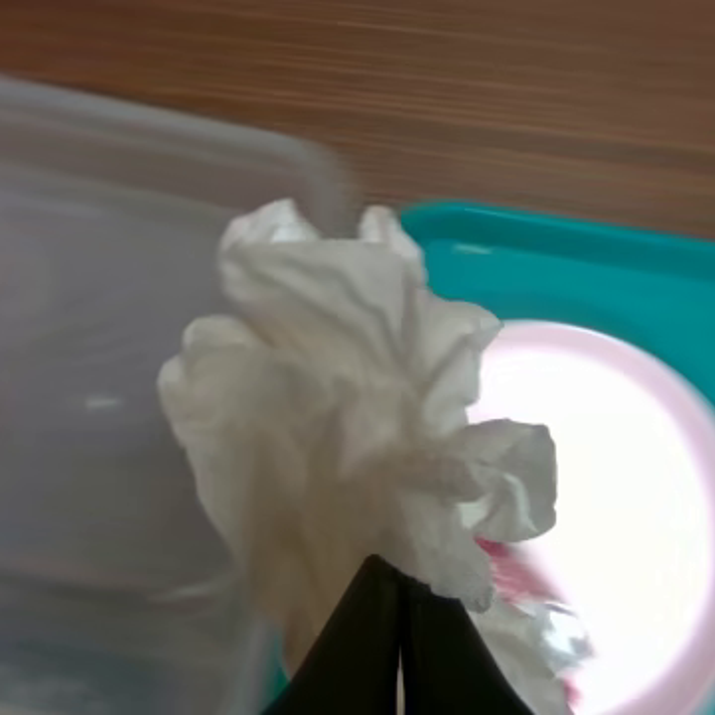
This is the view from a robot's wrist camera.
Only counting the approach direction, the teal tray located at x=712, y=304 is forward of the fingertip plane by 0.207 meters.
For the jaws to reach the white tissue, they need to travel 0.014 meters to the left, 0.019 meters up and 0.027 meters forward.
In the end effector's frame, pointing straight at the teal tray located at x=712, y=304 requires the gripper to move down.
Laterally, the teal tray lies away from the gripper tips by 0.143 meters to the right.
